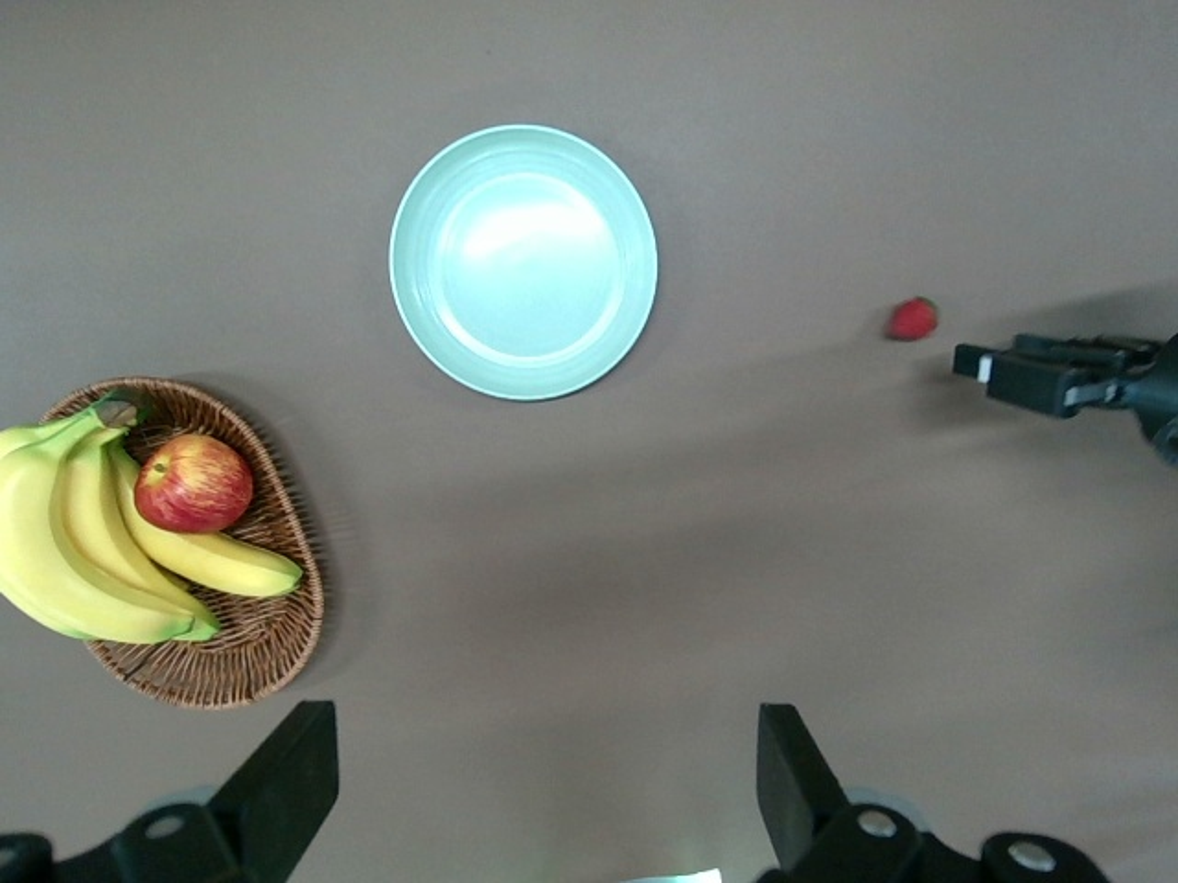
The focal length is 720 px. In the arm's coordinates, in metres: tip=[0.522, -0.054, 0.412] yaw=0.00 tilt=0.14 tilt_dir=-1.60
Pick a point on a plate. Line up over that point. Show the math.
Plate: at (525, 262)
Where the gripper would land: (582, 410)
Error right in the image ≈ -0.041 m
Error up in the image ≈ 0.115 m
Image right, in the arm's axes = (cos(yaw), sin(yaw)) = (cos(0.00), sin(0.00)) = (1.000, 0.000)
Image up, in the arm's axes = (-sin(yaw), cos(yaw)) = (0.000, 1.000)
Move = error right × image right + error up × image up = -0.041 × (1.000, 0.000) + 0.115 × (0.000, 1.000) = (-0.041, 0.115) m
Target = tip + move = (0.522, -0.054) + (-0.041, 0.115) = (0.481, 0.061) m
Length of the move = √((-0.041)² + 0.115²) = 0.122 m
Lined up before moving (within 0.02 m)? 0.122 ≥ 0.02, so no
